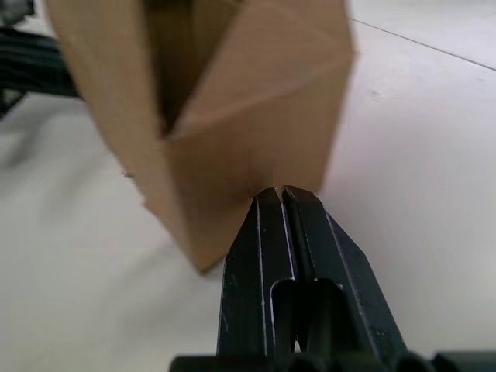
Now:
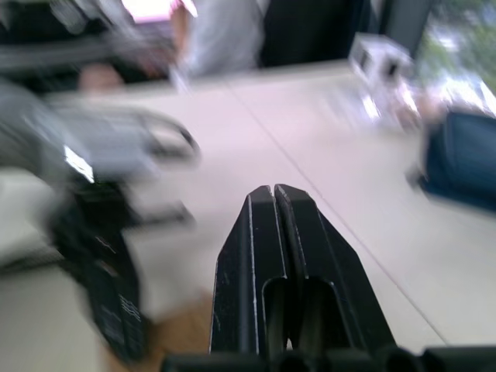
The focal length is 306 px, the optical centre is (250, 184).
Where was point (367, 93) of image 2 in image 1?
out of view
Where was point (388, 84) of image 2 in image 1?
out of view
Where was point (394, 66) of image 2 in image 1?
out of view
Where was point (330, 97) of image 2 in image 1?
out of view
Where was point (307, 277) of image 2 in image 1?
on the gripper
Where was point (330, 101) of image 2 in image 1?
out of view
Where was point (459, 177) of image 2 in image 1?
out of view
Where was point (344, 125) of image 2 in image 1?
out of view
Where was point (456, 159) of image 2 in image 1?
out of view
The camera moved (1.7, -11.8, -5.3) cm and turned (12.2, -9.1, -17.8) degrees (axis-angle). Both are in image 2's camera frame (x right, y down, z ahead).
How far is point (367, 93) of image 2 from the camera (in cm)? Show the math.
Match in image 1: out of view, so can't triangulate
Estimated depth ~ 48.6 cm
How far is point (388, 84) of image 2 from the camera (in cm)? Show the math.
Match in image 1: out of view, so can't triangulate
Estimated depth ~ 46.8 cm
